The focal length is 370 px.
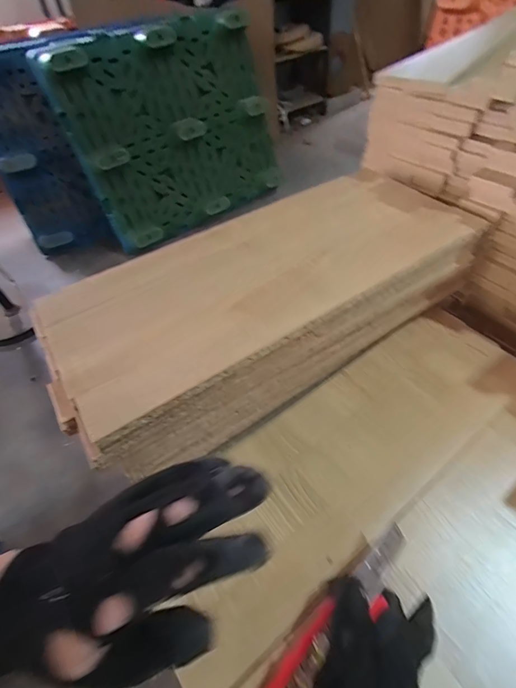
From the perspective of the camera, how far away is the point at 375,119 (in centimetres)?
53.5

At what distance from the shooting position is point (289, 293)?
36.1 centimetres

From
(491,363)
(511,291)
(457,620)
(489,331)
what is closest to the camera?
(457,620)

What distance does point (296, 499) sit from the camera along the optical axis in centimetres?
35.2

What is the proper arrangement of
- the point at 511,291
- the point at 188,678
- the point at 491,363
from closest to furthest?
the point at 188,678
the point at 491,363
the point at 511,291

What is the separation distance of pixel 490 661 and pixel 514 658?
0.022m

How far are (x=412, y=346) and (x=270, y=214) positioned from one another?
0.244 m

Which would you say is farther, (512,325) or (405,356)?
(512,325)

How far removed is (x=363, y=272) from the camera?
14.62 inches

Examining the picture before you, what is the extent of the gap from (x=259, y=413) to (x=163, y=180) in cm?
183.5

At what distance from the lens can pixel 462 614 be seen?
1.193ft

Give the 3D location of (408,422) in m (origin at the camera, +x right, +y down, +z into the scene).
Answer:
(0.162, 0.085, 0.396)

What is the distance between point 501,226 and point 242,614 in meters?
0.492

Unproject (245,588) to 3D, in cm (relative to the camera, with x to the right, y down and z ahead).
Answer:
(-1.1, 20.5, 30.8)

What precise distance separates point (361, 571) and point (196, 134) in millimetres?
2105

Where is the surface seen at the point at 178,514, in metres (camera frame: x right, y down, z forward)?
(-0.041, 0.089, 0.191)

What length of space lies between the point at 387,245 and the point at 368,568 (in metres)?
0.308

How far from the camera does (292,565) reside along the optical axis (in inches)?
12.43

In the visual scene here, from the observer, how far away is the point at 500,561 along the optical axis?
1.285ft

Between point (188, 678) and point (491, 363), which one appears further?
point (491, 363)

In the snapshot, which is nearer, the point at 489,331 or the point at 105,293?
the point at 105,293

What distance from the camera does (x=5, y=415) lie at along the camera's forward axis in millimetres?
1370

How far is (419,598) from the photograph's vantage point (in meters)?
0.302
